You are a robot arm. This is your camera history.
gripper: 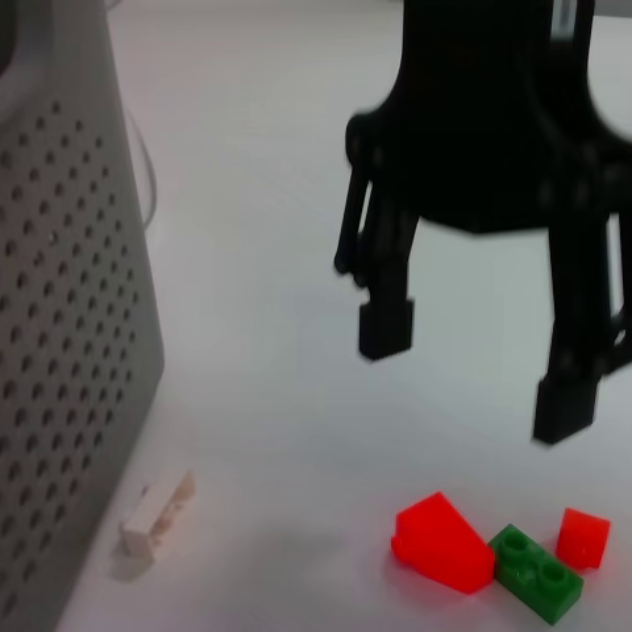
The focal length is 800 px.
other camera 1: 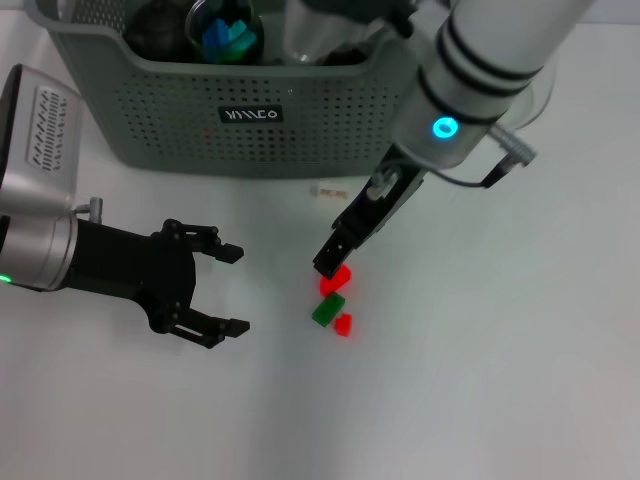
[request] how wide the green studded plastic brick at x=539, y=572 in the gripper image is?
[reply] 1.8 cm.
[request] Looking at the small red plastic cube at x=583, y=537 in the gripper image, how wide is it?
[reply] 1.5 cm.
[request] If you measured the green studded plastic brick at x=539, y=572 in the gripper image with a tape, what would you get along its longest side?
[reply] 3.3 cm.
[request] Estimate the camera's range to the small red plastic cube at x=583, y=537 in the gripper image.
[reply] 27.3 cm.
